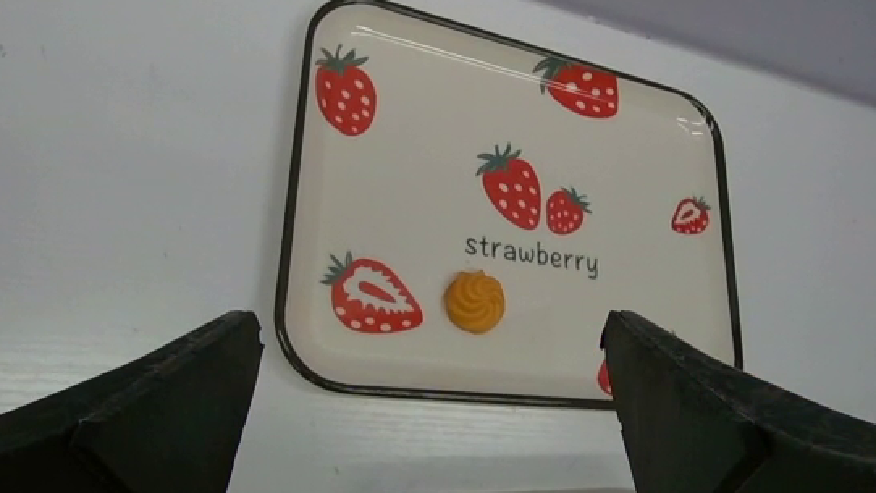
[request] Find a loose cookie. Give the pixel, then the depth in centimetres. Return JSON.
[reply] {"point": [475, 303], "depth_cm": 40.7}
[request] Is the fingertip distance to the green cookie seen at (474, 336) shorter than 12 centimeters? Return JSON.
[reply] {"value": null}
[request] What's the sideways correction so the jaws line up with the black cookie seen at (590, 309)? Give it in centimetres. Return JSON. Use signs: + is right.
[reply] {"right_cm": null}
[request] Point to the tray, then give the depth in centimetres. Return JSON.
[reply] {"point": [298, 178], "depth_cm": 38.3}
